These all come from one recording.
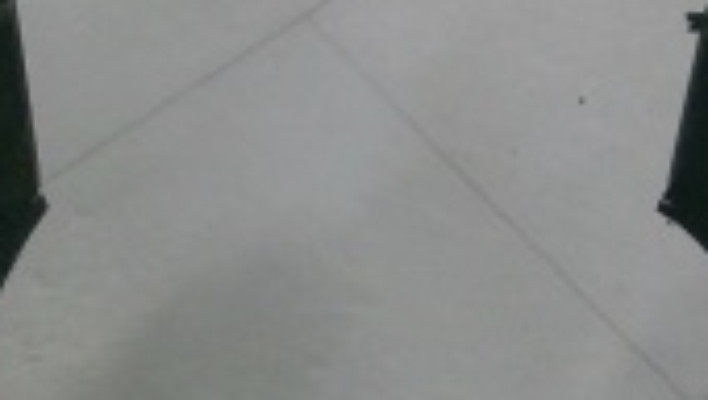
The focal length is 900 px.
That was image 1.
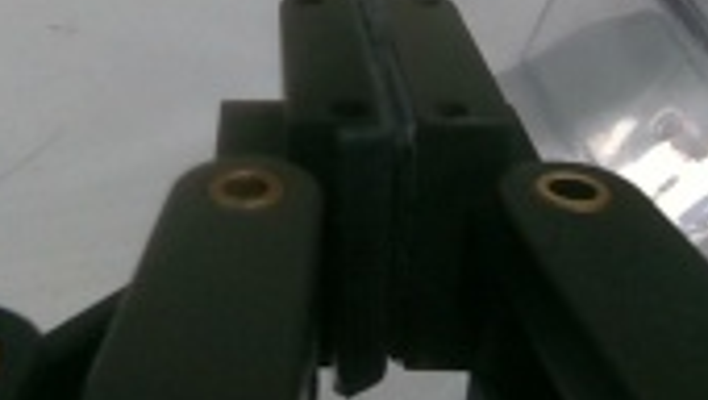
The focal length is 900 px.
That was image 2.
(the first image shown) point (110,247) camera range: 141 millimeters
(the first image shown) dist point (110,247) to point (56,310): 13 millimeters
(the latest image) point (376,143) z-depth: 87 millimeters
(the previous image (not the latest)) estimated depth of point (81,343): 134 millimeters
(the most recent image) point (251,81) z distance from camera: 185 millimeters
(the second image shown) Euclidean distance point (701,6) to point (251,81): 102 millimeters
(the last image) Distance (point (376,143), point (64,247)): 98 millimeters
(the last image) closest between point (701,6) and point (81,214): point (81,214)
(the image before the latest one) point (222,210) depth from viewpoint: 146 millimeters
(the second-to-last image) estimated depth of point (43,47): 156 millimeters
